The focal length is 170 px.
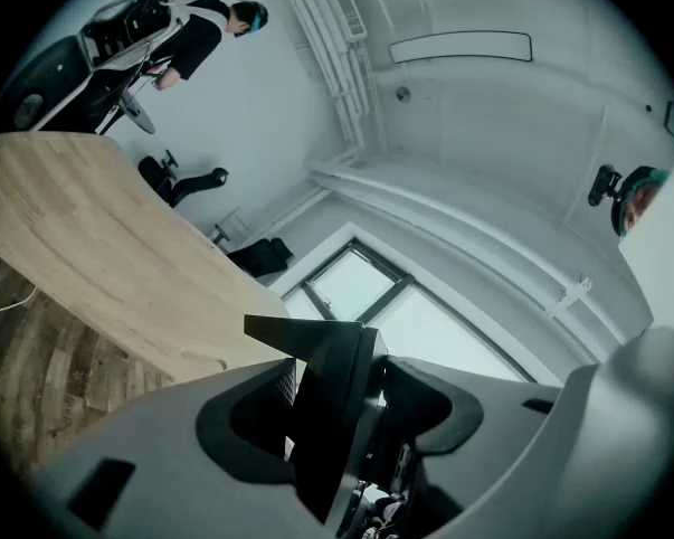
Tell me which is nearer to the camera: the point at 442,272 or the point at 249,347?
the point at 249,347

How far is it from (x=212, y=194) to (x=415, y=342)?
291.8cm

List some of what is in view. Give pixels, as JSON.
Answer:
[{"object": "black telephone", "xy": [330, 409]}]

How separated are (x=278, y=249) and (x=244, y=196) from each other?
3.292 ft

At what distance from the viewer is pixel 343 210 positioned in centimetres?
225.4

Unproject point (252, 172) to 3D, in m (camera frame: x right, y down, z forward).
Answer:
(-1.162, -1.340, 2.016)

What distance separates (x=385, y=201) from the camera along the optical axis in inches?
61.51

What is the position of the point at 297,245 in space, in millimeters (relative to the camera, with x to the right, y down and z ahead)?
(-507, -314, 2155)

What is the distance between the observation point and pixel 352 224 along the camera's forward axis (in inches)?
80.85

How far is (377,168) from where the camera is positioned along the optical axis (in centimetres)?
239.1

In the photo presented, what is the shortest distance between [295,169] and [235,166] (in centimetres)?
88.7

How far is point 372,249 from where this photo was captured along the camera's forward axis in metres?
2.064

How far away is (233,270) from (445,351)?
1714 millimetres

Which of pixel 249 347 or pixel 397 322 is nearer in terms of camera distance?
pixel 249 347

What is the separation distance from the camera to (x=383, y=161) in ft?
8.052

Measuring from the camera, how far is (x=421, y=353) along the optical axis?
51.39 inches

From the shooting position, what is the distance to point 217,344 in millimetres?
376

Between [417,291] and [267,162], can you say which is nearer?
[417,291]
